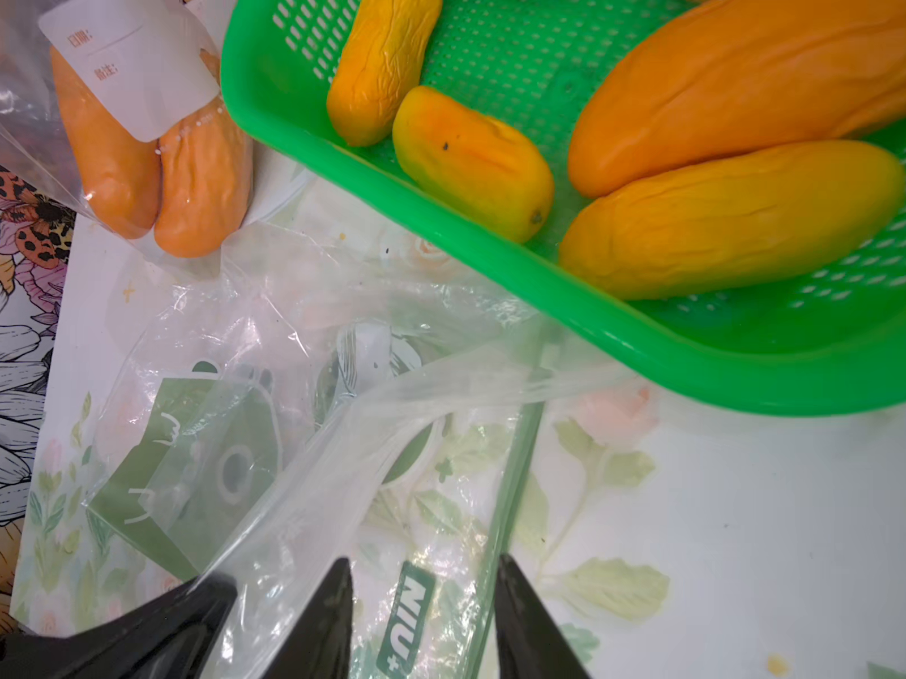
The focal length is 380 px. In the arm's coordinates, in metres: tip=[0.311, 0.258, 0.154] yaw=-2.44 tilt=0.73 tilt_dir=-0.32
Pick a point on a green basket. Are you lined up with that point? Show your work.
Green basket: pixel (849, 338)
Spot straight below the gripper: (529, 478)
Error right in the picture: about 0.110 m
Error up in the picture: about 0.058 m
Picture right, in the arm's axes = (cos(yaw), sin(yaw)) = (cos(-2.44), sin(-2.44)) = (-0.764, -0.645)
Picture up, in the arm's axes = (-sin(yaw), cos(yaw)) = (0.645, -0.764)
Move = error right * picture right + error up * picture up = 0.110 * (-0.764, -0.645) + 0.058 * (0.645, -0.764) = (-0.047, -0.115) m
Goal = tip + move = (0.311, 0.258) + (-0.047, -0.115) = (0.264, 0.143) m
Length of the move = sqrt((-0.047)^2 + (-0.115)^2) = 0.124 m
Lined up (within 0.02 m)? 0.124 >= 0.02, so no
